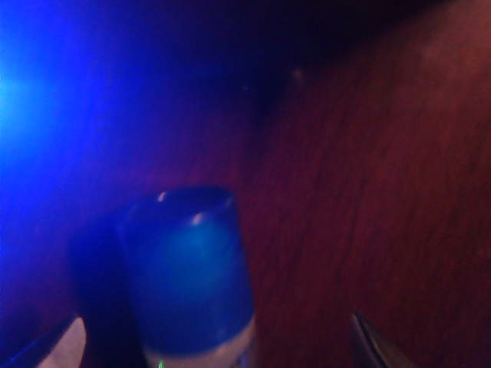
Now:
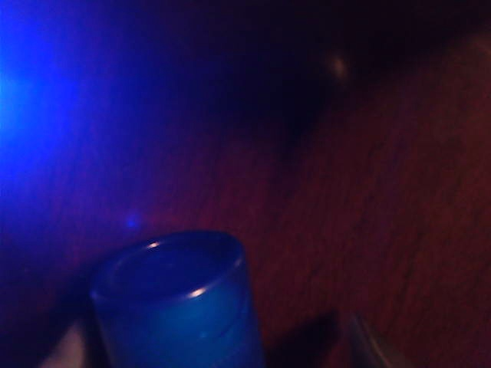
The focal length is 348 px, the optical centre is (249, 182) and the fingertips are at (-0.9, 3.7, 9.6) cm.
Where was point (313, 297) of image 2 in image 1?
[282, 241]
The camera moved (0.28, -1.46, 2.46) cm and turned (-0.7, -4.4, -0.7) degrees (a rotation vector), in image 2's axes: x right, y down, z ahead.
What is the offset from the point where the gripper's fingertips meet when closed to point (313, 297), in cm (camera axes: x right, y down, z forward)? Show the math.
In image 1: (282, 241)
Lens distortion: small
Corrected for the turn = (282, 241) rotated by (0.7, 4.4, 0.7) degrees = (308, 238)
Shift in y = 238 − 297 = -59 px
Pixels from centre = 238 − 182 = 56 px
Depth = (focal length × move down − pixels from centre × move ahead) / shift = (348 × (-1.46) − 56 × 2.46) / (-59) = (-508.08 − 137.76) / (-59) = -645.84 / (-59) = 10.9 cm
Right of the camera = (x − centre x) × depth / focal length = (313 − 249) × 10.9 / 348 = 2.0 cm
Down from the camera = (y − centre y) × depth / focal length = (297 − 182) × 10.9 / 348 = 3.6 cm
Offset = (right, down, depth) − fingertips = (2.0, 3.6, 10.9) − (-0.9, 3.7, 9.6) = (2.9, -0.1, 1.3) cm
Between the fingers? maybe
